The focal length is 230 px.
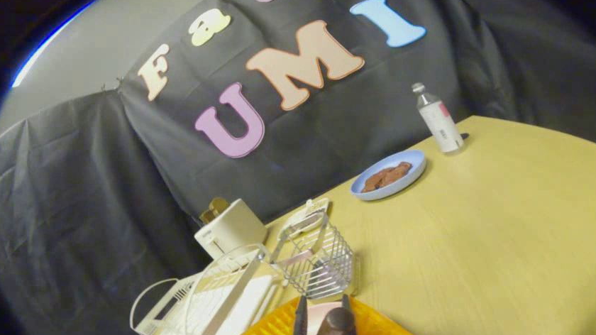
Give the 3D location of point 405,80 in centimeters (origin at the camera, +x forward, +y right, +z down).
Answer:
(68.0, 34.2, -35.7)

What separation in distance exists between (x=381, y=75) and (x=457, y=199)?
0.607 meters

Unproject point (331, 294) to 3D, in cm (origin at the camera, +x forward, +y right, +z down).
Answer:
(23.4, 3.7, 17.1)

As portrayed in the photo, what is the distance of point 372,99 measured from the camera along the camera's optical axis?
2.472ft

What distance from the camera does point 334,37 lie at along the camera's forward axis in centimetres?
72.4

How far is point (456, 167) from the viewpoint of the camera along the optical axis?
0.367 metres

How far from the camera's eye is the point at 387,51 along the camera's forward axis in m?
0.674

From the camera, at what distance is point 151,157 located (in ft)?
3.458

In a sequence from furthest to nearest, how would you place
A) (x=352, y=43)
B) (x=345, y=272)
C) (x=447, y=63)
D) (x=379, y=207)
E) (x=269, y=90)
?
(x=269, y=90) > (x=352, y=43) > (x=447, y=63) > (x=379, y=207) > (x=345, y=272)

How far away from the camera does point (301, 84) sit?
82.0cm

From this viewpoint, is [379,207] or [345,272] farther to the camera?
[379,207]

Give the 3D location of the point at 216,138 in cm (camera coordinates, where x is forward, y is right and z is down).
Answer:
(99.1, -36.1, -16.1)

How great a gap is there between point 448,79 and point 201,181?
1129 millimetres

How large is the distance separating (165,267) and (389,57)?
49.39 inches

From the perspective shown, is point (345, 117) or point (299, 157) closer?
point (345, 117)

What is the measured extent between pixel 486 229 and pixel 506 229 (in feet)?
0.088

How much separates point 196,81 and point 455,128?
1019 millimetres

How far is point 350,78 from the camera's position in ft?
2.497

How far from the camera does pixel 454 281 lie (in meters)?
0.163

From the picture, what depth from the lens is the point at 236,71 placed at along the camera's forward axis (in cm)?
87.0

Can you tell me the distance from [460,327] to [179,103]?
123.9 cm

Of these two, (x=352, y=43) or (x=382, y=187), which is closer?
(x=382, y=187)

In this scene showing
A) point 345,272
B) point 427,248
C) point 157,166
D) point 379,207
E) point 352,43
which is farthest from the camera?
point 157,166
